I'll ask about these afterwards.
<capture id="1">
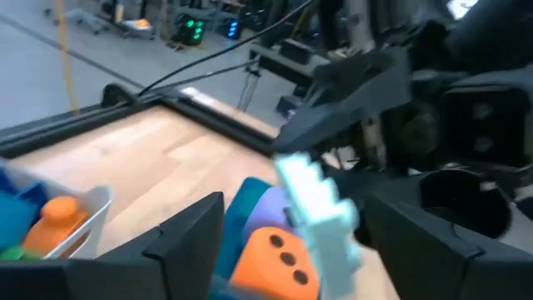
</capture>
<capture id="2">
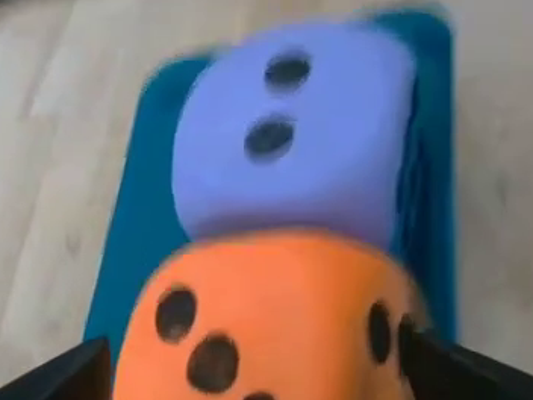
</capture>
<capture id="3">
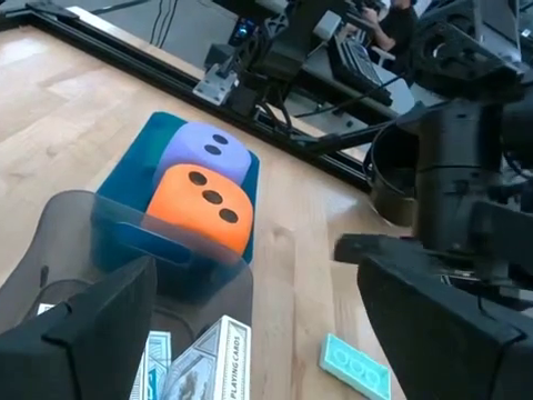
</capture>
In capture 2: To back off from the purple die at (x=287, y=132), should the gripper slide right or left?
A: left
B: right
A
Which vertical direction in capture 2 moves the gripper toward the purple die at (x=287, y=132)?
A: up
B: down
A
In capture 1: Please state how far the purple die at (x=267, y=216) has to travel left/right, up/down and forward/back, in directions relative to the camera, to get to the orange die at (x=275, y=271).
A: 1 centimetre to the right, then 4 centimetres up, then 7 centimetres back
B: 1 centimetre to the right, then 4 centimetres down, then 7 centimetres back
B
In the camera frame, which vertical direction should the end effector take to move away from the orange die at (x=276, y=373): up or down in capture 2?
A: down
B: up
B
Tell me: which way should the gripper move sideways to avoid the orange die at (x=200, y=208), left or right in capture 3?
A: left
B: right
B
